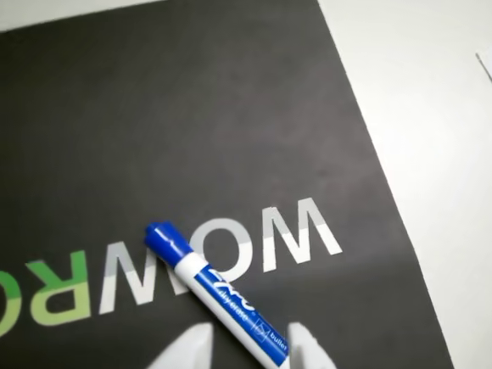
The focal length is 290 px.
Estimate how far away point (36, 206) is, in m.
0.17
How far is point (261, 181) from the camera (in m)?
0.19
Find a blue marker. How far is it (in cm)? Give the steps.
Location: (221, 297)
Endpoints: (217, 316), (240, 295)
Apparent size = √((240 − 217)² + (316 − 295)²) = 31 px
Actual size ≈ 1.6 cm
Depth = focal length × actual size / apparent size = 290 × 1.6 / 31 = 15.0 cm
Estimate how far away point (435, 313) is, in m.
0.18
